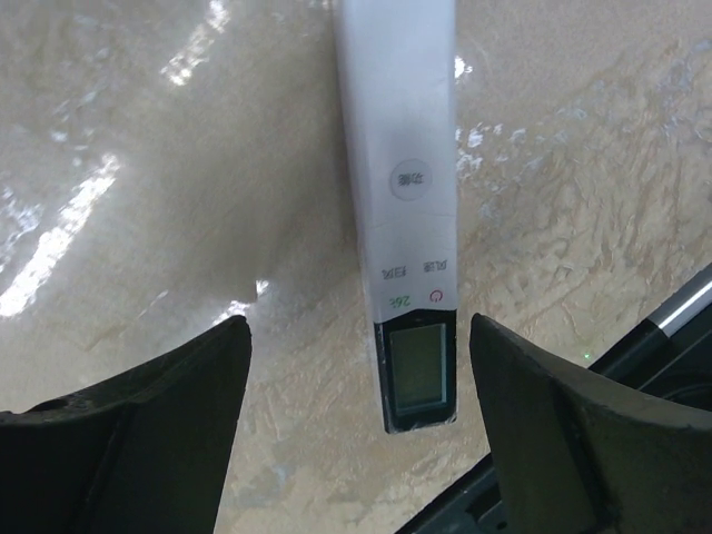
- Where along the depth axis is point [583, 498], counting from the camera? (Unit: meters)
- 0.073 m
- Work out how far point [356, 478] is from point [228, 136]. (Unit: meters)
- 0.165 m
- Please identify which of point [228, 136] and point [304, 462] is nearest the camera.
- point [228, 136]
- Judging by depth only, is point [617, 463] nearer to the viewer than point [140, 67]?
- yep
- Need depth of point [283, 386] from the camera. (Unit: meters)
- 0.180 m
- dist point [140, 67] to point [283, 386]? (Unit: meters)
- 0.124 m
